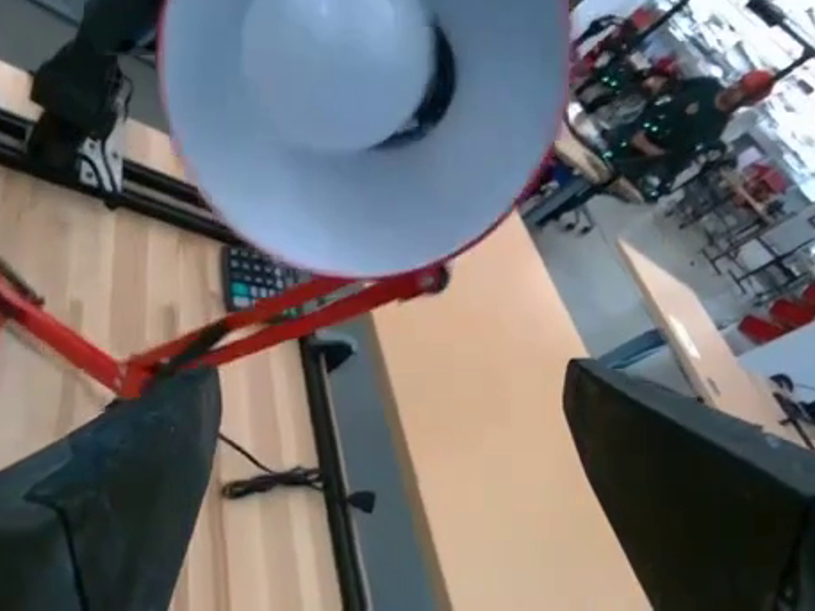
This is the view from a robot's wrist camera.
Query: How long is a straight line from the fingertips to the white lightbulb at (341, 32) in cm?
Result: Around 11.5 cm
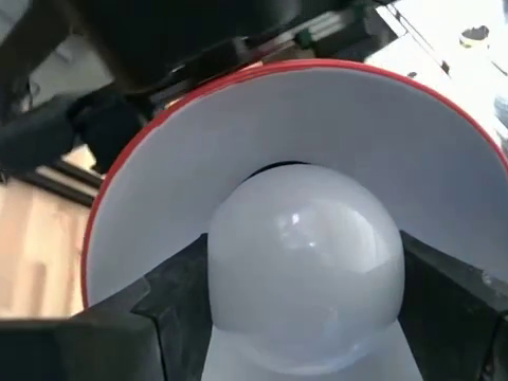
Query: How long is a straight line from the fingertips to the lightbulb at (304, 262) in cm?
Result: Around 3.3 cm
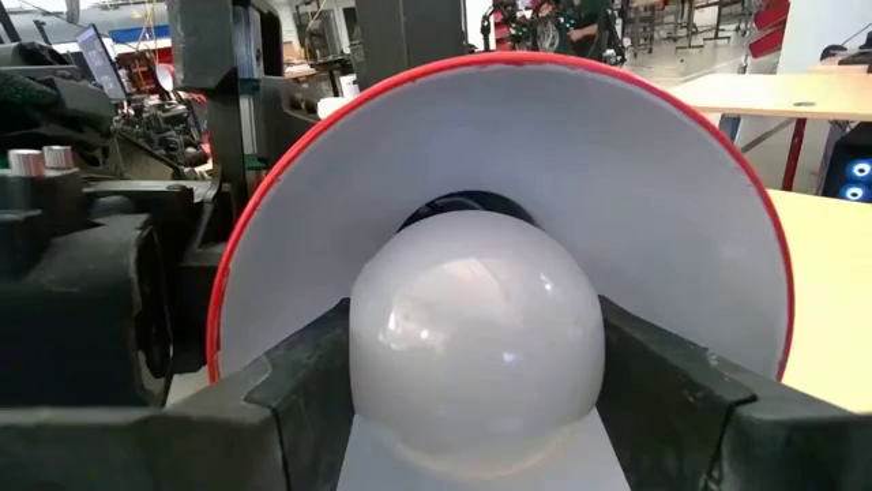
Query: How long is a straight line from the fingertips to the lightbulb at (476, 321) in cm?
Result: Around 3.1 cm
